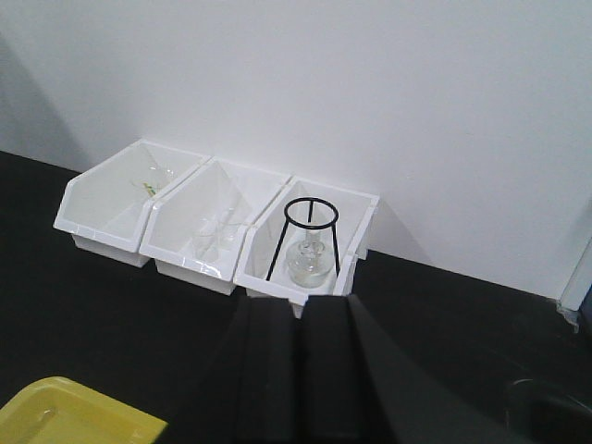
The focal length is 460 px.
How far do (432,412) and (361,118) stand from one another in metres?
0.67

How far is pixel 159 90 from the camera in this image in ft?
2.67

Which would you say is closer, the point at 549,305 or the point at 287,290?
the point at 287,290

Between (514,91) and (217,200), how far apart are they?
1.677 ft

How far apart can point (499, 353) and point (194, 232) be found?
50.9 centimetres

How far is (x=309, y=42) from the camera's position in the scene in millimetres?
679

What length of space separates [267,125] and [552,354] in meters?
0.55

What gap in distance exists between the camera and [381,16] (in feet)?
2.06

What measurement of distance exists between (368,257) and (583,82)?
406mm

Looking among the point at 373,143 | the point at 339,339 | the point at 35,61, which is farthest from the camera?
the point at 35,61

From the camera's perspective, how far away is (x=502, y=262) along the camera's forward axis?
745 millimetres

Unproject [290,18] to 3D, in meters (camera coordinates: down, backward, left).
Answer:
(-0.276, -0.671, 0.005)

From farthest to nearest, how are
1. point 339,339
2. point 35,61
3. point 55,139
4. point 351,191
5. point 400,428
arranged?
1. point 55,139
2. point 35,61
3. point 351,191
4. point 339,339
5. point 400,428

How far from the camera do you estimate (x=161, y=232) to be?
71.3 cm

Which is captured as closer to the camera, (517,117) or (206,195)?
(517,117)

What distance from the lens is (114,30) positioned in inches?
30.99

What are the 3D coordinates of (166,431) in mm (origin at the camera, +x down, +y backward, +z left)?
(34, -69, 19)

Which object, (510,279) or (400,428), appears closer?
(400,428)

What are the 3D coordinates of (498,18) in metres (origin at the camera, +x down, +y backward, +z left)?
(-0.237, -0.581, -0.256)

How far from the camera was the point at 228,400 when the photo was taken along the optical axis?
7.6 centimetres

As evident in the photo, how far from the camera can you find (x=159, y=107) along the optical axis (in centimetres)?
83.5

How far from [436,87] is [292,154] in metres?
0.26

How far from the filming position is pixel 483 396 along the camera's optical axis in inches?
22.94
